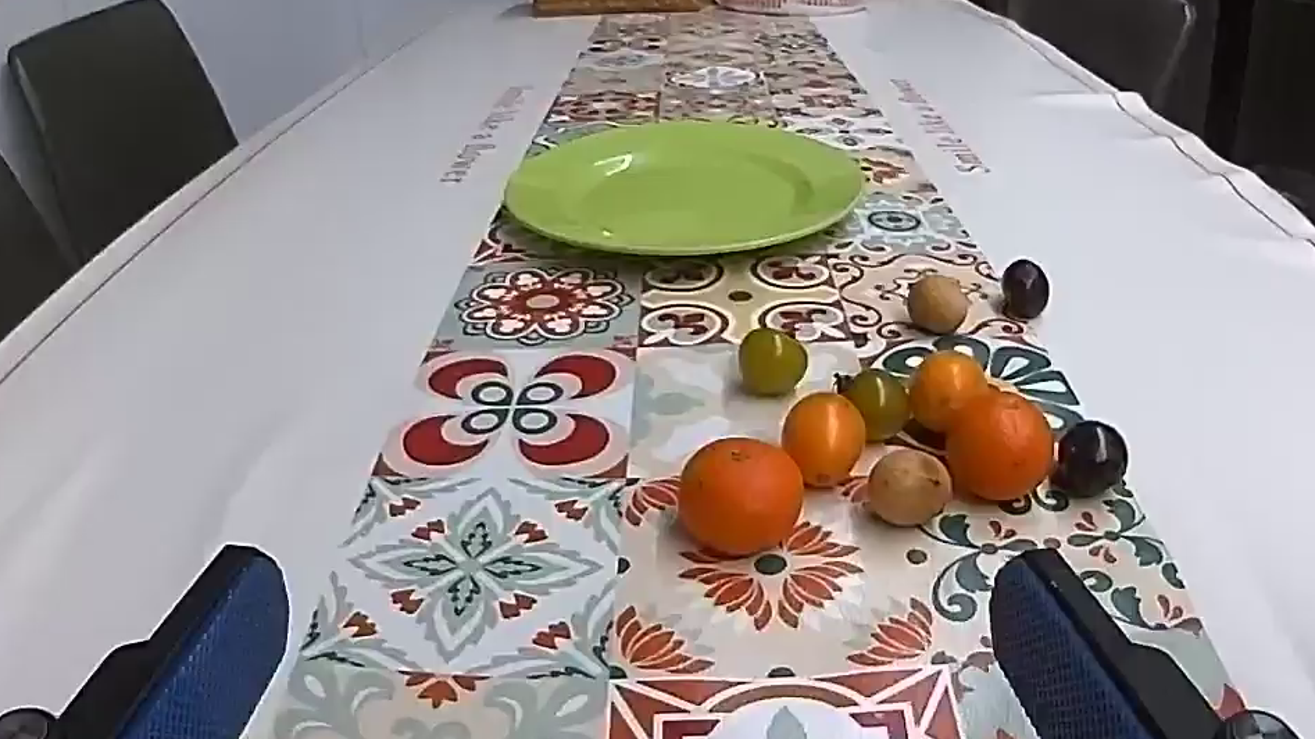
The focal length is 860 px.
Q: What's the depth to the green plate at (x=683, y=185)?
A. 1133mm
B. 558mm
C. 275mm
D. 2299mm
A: B
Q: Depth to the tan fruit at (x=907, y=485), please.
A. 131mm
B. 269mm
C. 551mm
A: B
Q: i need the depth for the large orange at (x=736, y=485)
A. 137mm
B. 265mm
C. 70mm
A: B
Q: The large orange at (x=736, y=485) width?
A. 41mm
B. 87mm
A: A
